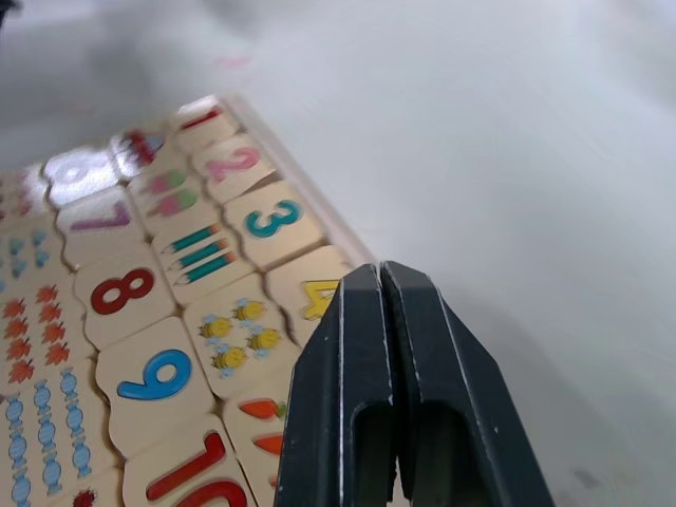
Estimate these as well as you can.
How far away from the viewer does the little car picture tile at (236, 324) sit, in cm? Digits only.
12.8
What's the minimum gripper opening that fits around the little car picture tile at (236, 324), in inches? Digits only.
1.1
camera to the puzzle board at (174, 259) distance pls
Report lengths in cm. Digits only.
14.4
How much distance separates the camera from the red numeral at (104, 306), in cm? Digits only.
13.4
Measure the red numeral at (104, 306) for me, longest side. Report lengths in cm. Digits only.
2.1
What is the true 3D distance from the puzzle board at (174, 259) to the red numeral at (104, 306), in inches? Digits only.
1.1
